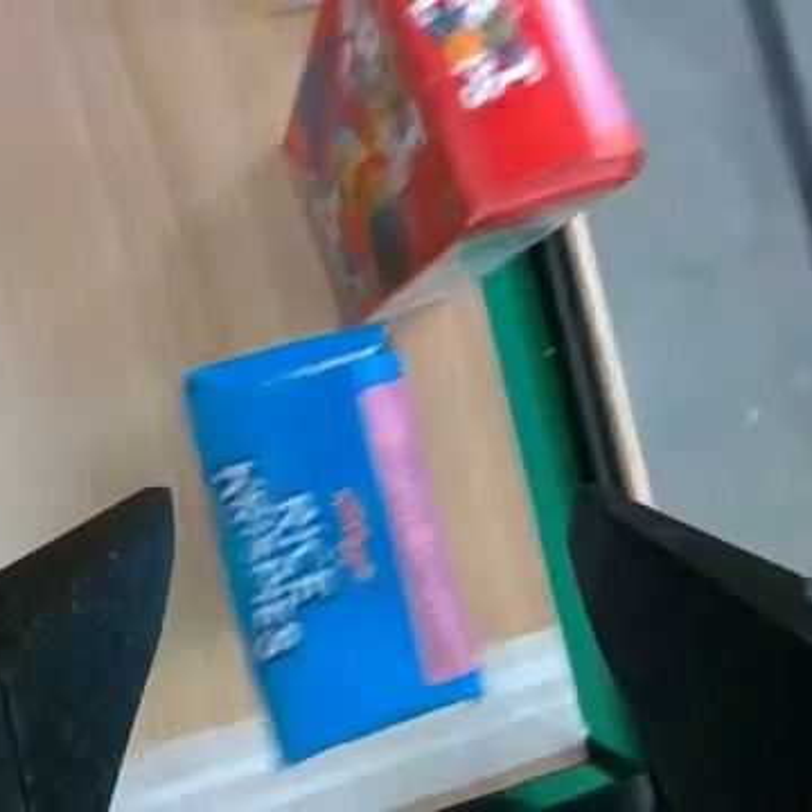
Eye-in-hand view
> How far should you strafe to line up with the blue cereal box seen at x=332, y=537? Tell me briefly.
Approximately 0.3 in left.
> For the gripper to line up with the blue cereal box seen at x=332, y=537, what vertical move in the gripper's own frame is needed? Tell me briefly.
0.5 in down relative to the gripper axis.
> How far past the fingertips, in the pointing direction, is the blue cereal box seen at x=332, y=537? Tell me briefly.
Roughly 0.8 in.
